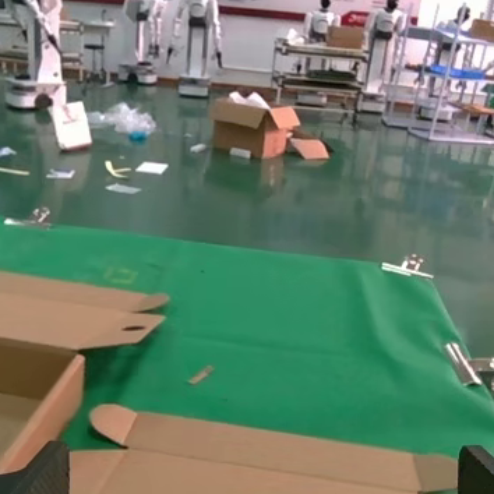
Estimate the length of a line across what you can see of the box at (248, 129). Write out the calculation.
Actual size ≈ 63.4 cm
Endpoints: (213, 125), (288, 134)
Size in pixels = √((288 - 213)² + (134 - 125)²) = 76 px
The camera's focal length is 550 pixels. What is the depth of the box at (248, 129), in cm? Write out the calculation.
Depth = focal length · actual size / size in pixels = 550 · 63.4 / 76 = 458.8 cm
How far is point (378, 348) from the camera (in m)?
0.631
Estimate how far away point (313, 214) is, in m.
3.482
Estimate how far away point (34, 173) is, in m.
3.699
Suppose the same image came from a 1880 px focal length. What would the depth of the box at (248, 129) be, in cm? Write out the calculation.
Depth = focal length · actual size / size in pixels = 1880 · 63.4 / 76 = 1568.3 cm
